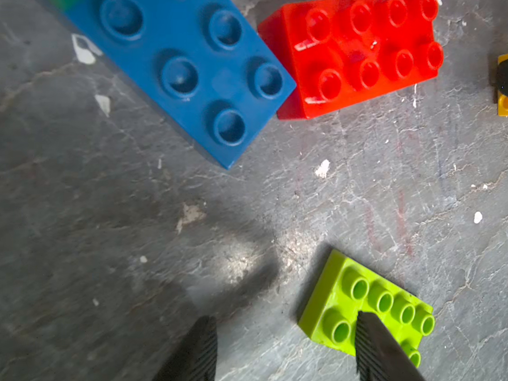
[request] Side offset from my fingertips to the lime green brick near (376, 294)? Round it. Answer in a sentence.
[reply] The left/right displacement of the lime green brick near (376, 294) relative to the tool tip is 4 cm to the right.
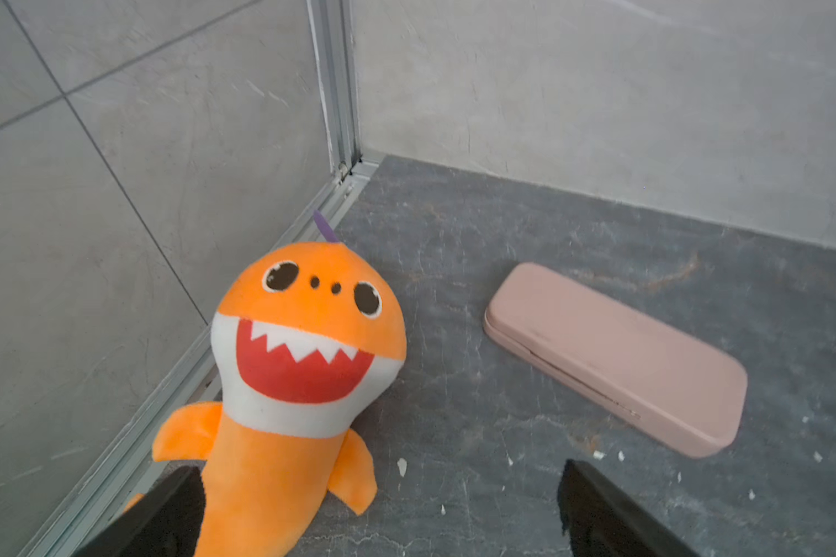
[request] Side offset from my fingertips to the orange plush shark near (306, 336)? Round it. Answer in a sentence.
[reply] The left/right displacement of the orange plush shark near (306, 336) relative to the tool tip is 4 cm to the left.
